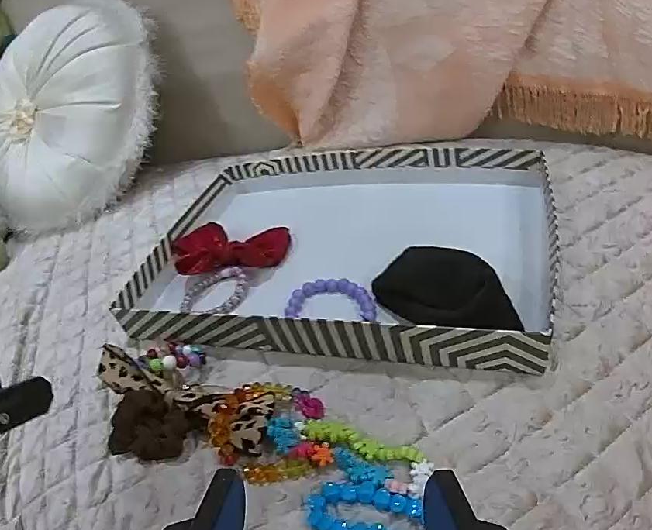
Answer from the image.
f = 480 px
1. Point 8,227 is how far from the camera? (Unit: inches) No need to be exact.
27 in
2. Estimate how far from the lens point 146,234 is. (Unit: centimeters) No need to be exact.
54 cm
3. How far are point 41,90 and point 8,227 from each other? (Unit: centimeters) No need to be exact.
25 cm
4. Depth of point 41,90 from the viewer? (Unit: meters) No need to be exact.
0.59 m
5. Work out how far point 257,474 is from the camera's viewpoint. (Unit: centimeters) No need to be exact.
24 cm
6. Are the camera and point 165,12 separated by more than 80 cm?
no
